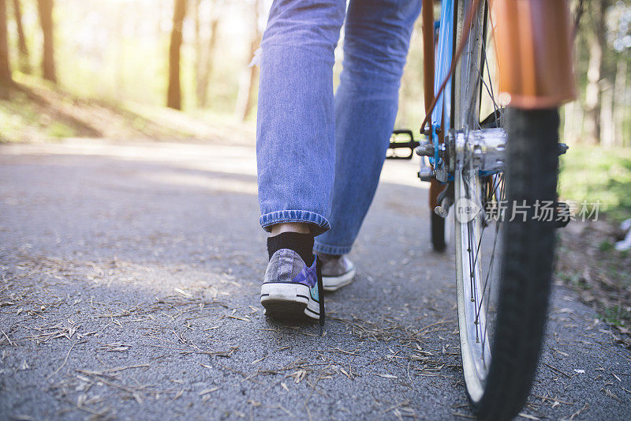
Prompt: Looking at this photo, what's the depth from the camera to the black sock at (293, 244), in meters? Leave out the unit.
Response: 0.970

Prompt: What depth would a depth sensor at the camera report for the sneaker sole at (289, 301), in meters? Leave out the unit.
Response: 0.944

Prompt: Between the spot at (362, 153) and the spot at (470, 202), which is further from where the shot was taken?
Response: spot at (362, 153)

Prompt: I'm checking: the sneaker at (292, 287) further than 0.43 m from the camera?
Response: yes

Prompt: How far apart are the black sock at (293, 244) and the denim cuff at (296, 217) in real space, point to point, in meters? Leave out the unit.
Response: 0.047

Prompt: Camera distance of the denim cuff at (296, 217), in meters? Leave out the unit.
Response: 0.958

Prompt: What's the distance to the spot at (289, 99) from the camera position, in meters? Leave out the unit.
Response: 0.987

